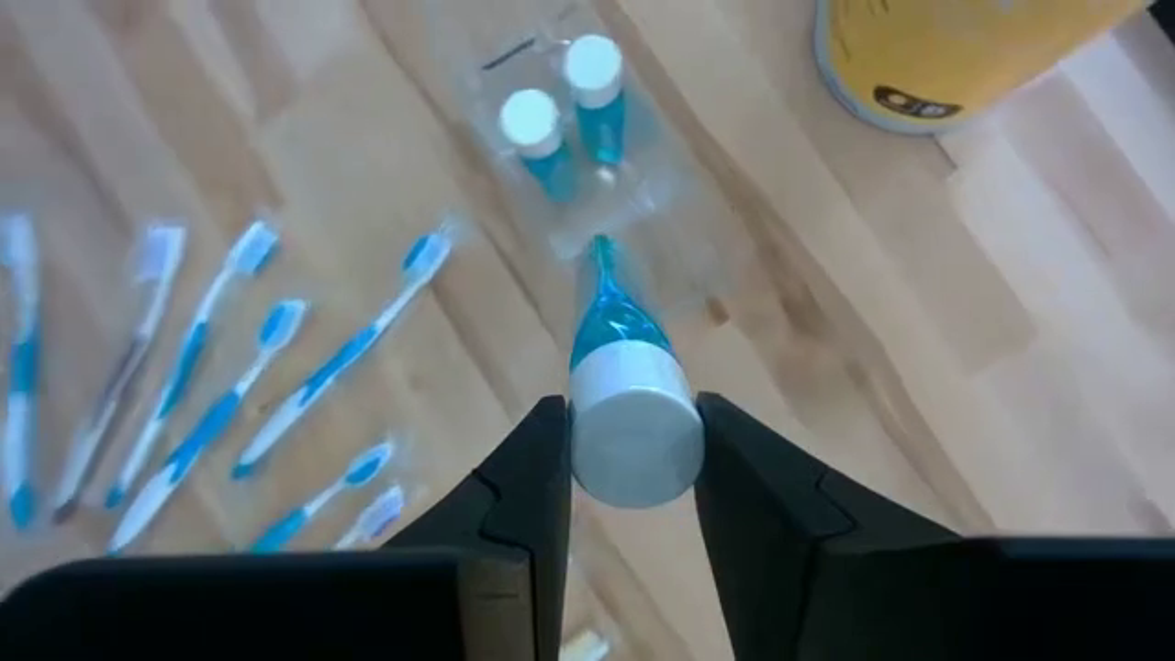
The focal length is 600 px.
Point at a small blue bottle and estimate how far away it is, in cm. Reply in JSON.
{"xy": [593, 63], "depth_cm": 23.4}
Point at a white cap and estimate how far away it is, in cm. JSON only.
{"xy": [637, 443], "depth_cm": 9.5}
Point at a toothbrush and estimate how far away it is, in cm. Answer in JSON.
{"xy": [283, 322], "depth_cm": 33.4}
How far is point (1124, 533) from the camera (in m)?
0.30
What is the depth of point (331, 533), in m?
0.33
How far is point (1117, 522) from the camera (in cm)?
30.4
